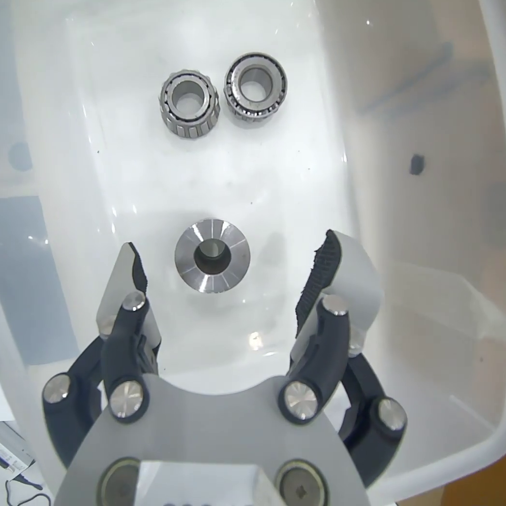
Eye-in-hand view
Would the bin located at 400,139 be cut away before the middle if you cropped the photo bit by bit from its left side?
Answer: no
Is the horizontal gap from the bin located at 400,139 to the left edge bigger than half the image width?
Answer: yes
